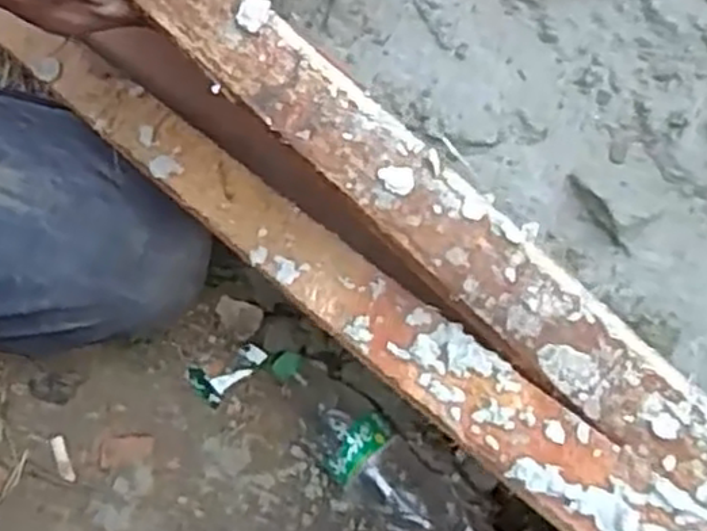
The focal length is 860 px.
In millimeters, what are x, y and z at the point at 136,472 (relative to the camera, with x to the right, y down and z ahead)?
(-152, 143, 606)

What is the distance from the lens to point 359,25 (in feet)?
1.098

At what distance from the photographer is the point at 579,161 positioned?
0.338 meters

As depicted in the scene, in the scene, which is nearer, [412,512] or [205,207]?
[205,207]

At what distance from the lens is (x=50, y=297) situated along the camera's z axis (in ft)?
1.636

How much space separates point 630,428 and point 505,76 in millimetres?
141

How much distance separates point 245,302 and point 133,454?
0.438ft

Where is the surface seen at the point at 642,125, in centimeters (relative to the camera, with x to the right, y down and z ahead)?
(11.5, -5.6, 34.7)

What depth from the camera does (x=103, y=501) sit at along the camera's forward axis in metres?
0.600

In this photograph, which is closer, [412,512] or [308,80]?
[308,80]

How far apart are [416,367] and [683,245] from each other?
11.0 centimetres

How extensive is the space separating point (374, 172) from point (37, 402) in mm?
405

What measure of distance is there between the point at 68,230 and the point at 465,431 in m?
0.296

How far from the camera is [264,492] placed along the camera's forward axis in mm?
615

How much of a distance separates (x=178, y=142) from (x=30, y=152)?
12.1cm

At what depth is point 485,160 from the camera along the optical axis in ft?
1.099

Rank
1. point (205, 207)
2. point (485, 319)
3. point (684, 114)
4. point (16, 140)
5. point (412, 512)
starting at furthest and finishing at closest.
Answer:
point (412, 512), point (16, 140), point (205, 207), point (684, 114), point (485, 319)

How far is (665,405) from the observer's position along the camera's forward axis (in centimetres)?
29.0

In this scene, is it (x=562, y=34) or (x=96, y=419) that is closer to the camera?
(x=562, y=34)

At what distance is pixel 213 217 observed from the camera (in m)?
0.391

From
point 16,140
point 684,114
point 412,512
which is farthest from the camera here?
point 412,512

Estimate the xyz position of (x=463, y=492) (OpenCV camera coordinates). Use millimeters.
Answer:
(77, 160, 636)

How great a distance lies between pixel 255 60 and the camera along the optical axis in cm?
31.1
